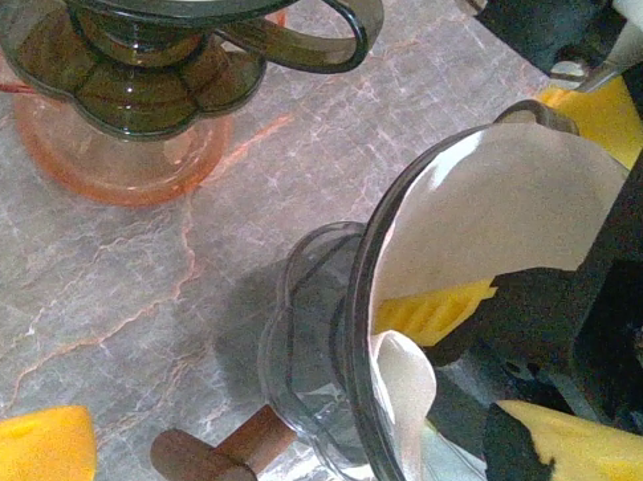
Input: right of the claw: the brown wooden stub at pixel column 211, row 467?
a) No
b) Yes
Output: a)
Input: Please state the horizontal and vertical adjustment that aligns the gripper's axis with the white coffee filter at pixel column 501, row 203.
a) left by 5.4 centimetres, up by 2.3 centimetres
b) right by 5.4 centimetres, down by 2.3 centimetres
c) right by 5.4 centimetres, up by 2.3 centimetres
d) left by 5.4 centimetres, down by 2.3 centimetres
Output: c)
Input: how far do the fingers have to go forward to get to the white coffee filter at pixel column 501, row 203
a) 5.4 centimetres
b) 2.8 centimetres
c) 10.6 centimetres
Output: a)
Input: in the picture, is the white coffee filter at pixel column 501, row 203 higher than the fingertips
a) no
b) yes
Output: b)
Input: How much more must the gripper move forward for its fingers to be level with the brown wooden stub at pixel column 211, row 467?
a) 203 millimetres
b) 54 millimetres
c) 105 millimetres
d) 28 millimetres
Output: b)
